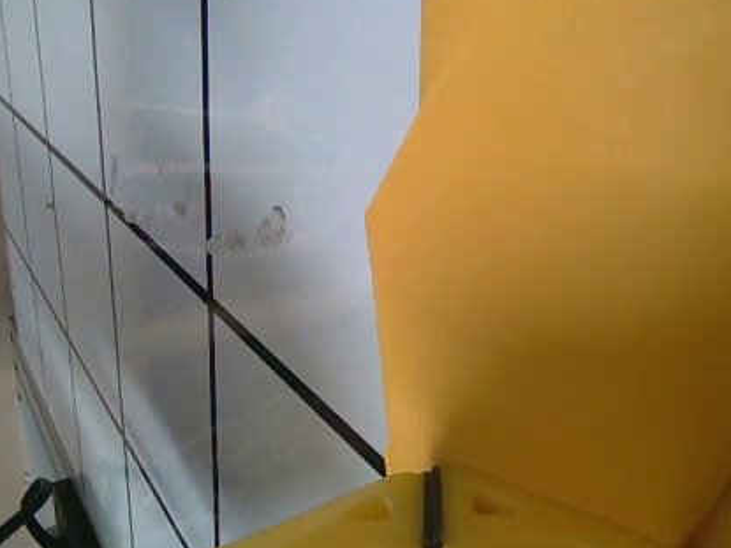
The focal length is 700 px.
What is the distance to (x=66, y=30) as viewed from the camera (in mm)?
269

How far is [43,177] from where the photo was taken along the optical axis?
0.36m

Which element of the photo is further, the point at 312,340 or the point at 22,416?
the point at 22,416

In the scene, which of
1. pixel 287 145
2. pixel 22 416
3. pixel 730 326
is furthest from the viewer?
pixel 22 416

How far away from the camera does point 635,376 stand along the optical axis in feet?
0.23

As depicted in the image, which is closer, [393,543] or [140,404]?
[393,543]

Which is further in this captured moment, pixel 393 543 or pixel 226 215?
pixel 226 215

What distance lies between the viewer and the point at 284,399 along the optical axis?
0.15 metres

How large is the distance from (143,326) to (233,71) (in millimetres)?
121

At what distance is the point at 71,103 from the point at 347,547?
0.836 ft

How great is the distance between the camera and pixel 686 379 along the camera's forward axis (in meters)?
0.07

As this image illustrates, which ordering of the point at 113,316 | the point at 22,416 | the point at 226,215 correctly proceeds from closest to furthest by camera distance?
the point at 226,215
the point at 113,316
the point at 22,416

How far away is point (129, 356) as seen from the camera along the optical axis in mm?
263

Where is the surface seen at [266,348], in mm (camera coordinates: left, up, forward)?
(21, -16, 154)

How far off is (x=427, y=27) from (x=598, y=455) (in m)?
0.06

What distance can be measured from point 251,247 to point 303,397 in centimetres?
3.4

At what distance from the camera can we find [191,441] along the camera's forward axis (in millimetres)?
215

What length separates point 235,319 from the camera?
0.549 feet

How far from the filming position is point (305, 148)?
125 millimetres

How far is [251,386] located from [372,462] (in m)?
0.05

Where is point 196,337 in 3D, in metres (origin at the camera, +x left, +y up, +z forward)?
(0.046, -0.017, 0.194)

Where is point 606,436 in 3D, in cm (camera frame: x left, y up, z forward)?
(-2.6, -1.7, 7.3)

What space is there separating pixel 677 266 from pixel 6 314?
621mm
